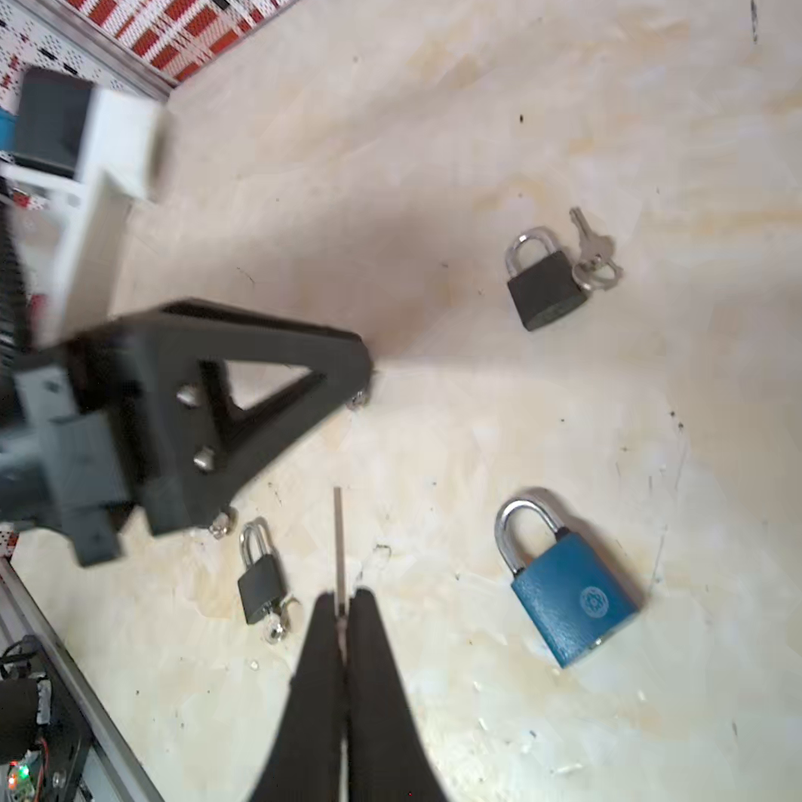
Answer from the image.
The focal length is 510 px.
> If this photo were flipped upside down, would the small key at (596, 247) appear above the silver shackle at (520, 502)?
No.
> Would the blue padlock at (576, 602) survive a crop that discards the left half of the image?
Yes.
